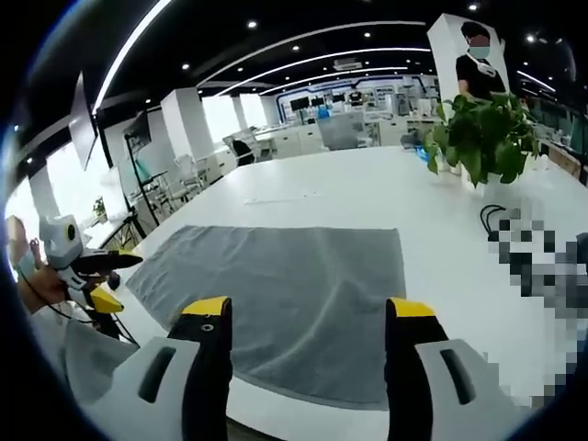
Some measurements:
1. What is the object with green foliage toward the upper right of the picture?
A leafy plant
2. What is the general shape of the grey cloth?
The grey cloth is roughly rectangular.
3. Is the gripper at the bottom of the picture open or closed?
Open
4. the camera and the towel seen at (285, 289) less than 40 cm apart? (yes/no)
Yes
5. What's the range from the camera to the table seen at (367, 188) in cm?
57.6 cm
